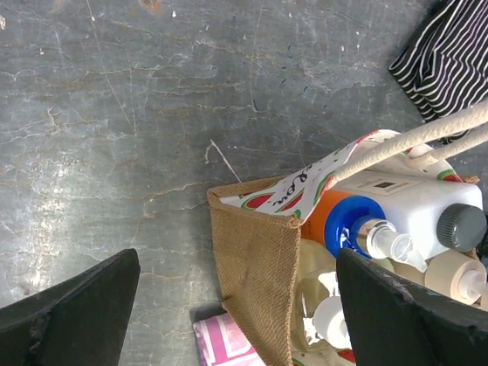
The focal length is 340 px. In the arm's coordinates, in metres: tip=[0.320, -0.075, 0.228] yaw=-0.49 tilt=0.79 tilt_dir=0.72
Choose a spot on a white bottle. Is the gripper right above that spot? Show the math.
White bottle: at (416, 204)
Spot straight below the gripper: (167, 198)
Offset right in the image: about 0.168 m
Offset up in the image: about 0.004 m
Image right, in the arm's axes = (cos(yaw), sin(yaw)) = (cos(-0.49), sin(-0.49)) = (0.882, -0.471)
Image up, in the arm's axes = (-sin(yaw), cos(yaw)) = (0.471, 0.882)
Move = offset right * image right + offset up * image up = 0.168 * (0.882, -0.471) + 0.004 * (0.471, 0.882) = (0.150, -0.076) m
Target = tip + move = (0.320, -0.075) + (0.150, -0.076) = (0.470, -0.151) m
Length of the move = sqrt(0.150^2 + (-0.076)^2) = 0.168 m
Lined up (within 0.02 m)? 0.168 >= 0.02, so no
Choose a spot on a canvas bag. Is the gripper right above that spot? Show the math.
Canvas bag: at (256, 244)
Spot straight below the gripper: (167, 198)
Offset right in the image: about 0.057 m
Offset up in the image: about -0.030 m
Image right, in the arm's axes = (cos(yaw), sin(yaw)) = (cos(-0.49), sin(-0.49)) = (0.882, -0.471)
Image up, in the arm's axes = (-sin(yaw), cos(yaw)) = (0.471, 0.882)
Move = offset right * image right + offset up * image up = 0.057 * (0.882, -0.471) + (-0.030) * (0.471, 0.882) = (0.036, -0.053) m
Target = tip + move = (0.320, -0.075) + (0.036, -0.053) = (0.356, -0.128) m
Length of the move = sqrt(0.036^2 + (-0.053)^2) = 0.064 m
Lined up (within 0.02 m)? 0.064 >= 0.02, so no
